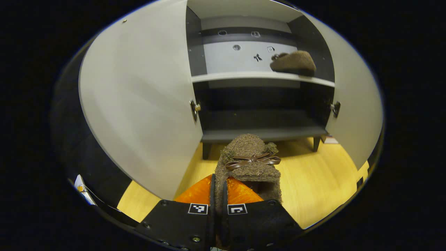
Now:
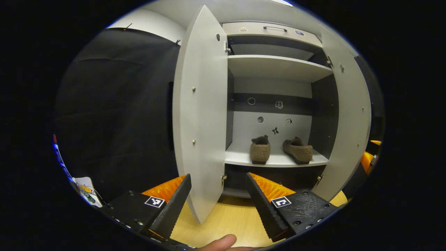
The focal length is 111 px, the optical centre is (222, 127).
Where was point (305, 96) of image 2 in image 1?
[283, 30]
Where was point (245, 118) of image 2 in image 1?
[217, 48]
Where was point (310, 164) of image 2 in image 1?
[314, 80]
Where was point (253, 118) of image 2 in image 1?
[227, 46]
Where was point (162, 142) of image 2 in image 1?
hidden
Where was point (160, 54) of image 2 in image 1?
out of view
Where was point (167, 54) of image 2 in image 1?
out of view
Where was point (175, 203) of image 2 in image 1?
on the gripper
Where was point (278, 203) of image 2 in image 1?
on the gripper
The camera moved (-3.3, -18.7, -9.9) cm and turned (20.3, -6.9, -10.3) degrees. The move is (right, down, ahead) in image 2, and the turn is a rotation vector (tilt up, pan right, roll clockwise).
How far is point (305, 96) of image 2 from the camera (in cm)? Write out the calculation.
Same point in image 1: (283, 30)
Lens distortion: too large to triangulate
Estimated depth ≈ 50.3 cm
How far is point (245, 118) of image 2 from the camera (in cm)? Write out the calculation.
Same point in image 1: (217, 48)
Lens distortion: too large to triangulate
Estimated depth ≈ 62.0 cm
